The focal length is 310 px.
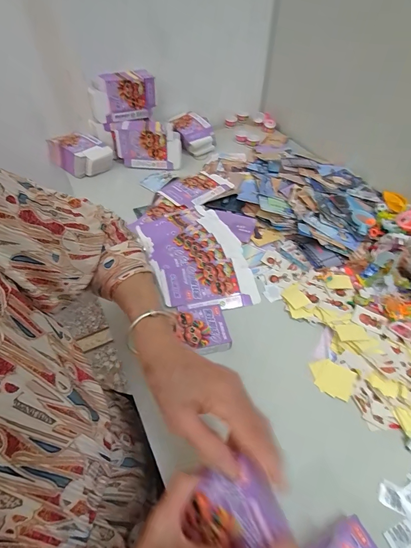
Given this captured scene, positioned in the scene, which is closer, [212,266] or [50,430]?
[50,430]

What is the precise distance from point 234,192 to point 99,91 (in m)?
0.379

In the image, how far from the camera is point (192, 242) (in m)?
0.522

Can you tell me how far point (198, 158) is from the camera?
796mm

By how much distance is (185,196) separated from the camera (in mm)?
613

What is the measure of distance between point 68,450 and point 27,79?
975mm

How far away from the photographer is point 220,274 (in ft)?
1.637

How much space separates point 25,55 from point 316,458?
108.7 centimetres

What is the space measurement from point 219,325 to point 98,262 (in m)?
0.188

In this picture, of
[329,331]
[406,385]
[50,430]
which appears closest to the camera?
[50,430]

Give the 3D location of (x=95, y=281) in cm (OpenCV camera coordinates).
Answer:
(-12.6, 0.8, 35.2)

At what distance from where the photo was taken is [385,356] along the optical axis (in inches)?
16.05

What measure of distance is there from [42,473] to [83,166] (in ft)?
2.071

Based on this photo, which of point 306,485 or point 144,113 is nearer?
point 306,485

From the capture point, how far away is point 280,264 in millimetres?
541

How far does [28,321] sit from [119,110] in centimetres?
63.3

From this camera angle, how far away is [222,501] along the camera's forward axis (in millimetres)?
239

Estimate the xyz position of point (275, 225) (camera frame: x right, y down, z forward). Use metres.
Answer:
(0.134, -0.093, 0.591)

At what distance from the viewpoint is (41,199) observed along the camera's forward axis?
10.92 inches

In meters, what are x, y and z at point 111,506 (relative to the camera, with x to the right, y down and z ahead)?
(-0.102, 0.253, 0.335)

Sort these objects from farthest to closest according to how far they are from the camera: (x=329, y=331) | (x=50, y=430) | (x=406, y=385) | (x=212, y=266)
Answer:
(x=212, y=266) → (x=329, y=331) → (x=406, y=385) → (x=50, y=430)

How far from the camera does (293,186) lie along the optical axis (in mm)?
641

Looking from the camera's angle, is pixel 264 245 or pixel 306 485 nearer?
pixel 306 485
